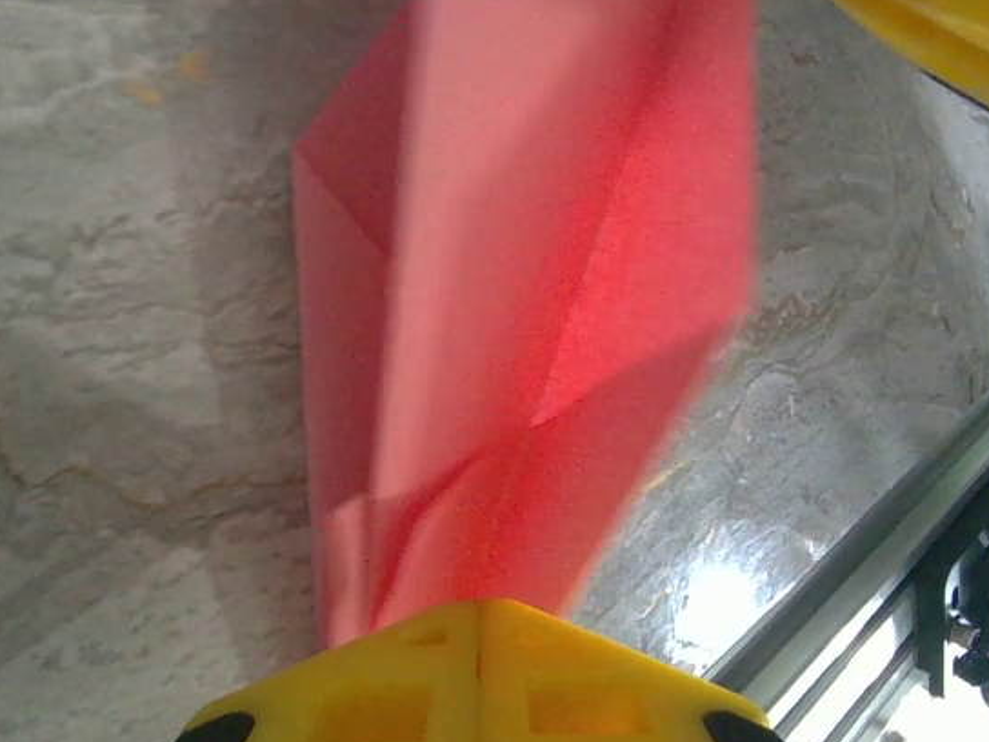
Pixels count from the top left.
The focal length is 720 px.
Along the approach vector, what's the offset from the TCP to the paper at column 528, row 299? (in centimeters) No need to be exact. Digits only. 5
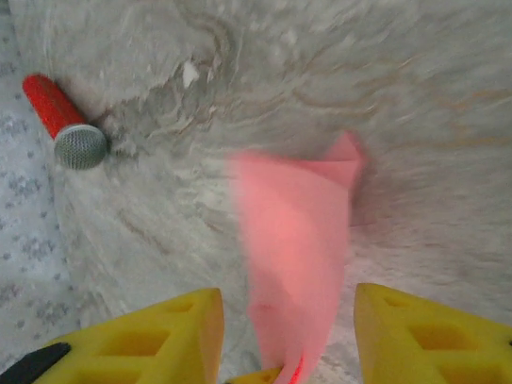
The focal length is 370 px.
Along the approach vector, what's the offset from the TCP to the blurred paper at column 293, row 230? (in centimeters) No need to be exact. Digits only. 11
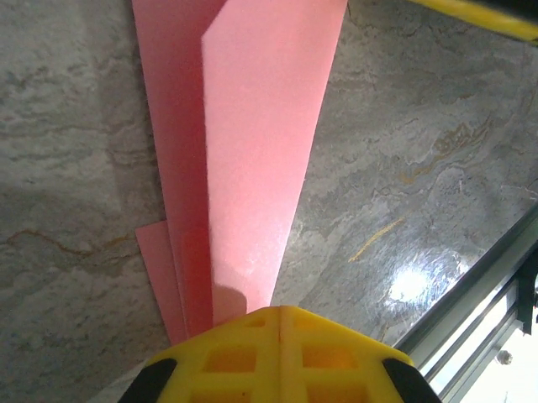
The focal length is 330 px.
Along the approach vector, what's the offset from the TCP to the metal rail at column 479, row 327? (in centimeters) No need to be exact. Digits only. 10
